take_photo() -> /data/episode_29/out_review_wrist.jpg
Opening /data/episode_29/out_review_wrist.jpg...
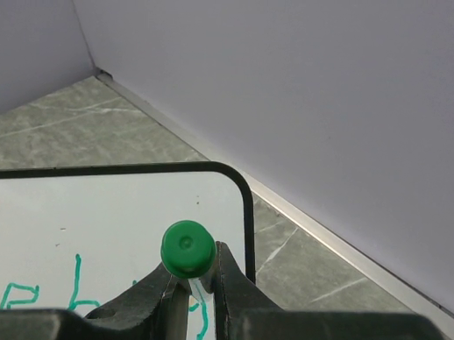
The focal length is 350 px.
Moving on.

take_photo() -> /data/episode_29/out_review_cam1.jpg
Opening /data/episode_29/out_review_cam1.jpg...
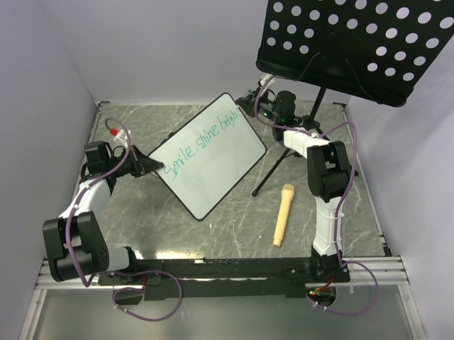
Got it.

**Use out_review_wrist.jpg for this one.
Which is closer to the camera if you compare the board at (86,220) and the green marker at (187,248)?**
The green marker.

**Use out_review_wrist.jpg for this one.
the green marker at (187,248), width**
15 mm.

